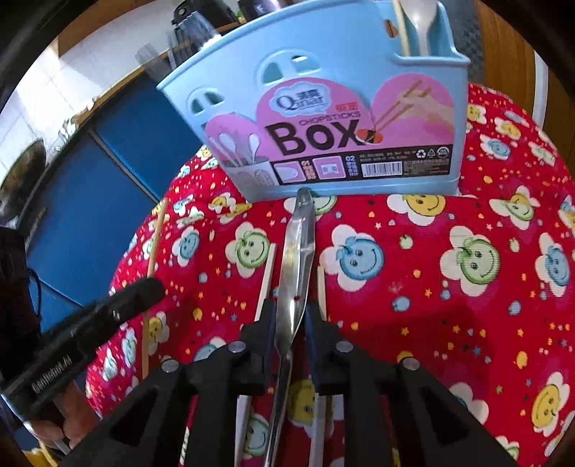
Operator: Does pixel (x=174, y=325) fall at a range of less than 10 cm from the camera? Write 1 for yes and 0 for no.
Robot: 0
